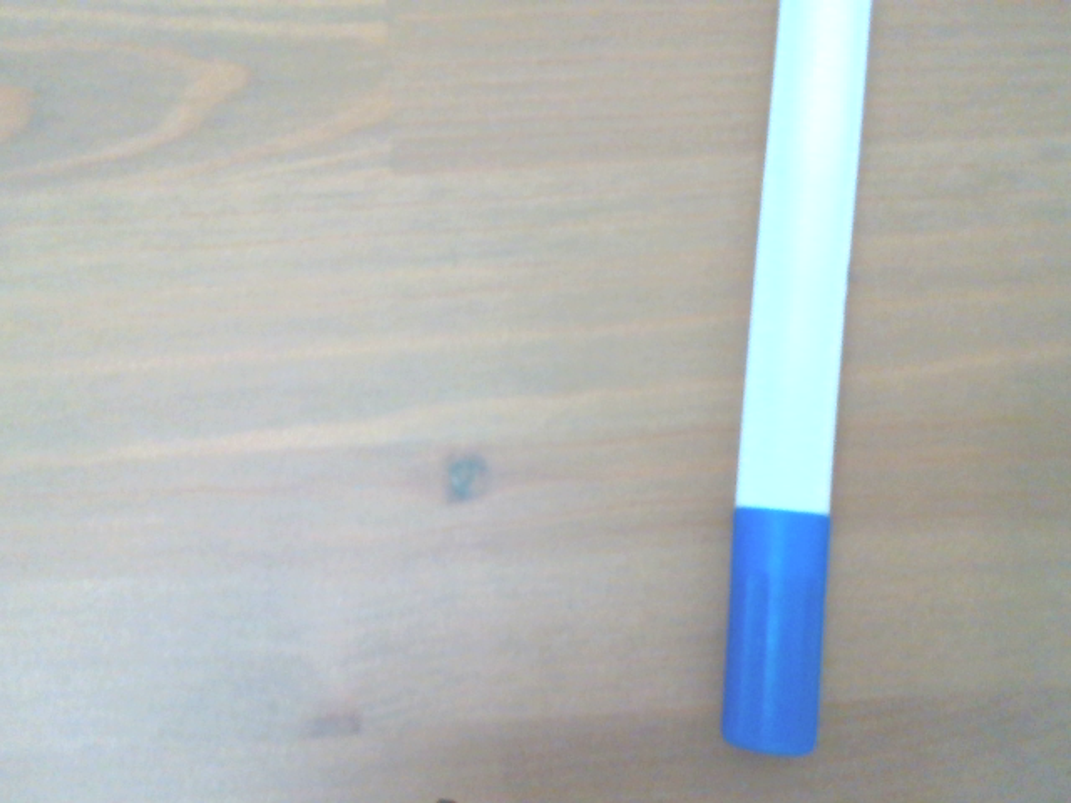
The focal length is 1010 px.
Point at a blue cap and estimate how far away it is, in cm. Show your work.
Position in the image: (775, 634)
Opposite edges: (768, 753), (782, 511)
Span in the image = √((782 − 768)² + (753 − 511)²) = 242 px
Physical span ≈ 3.7 cm
Depth = focal length × physical span / span in the image = 1010 × 3.7 / 242 = 15.4 cm
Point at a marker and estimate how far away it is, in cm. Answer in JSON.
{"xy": [804, 300], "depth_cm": 16.6}
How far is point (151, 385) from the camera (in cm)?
17.7
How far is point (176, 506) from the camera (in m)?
0.17
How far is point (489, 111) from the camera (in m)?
0.18
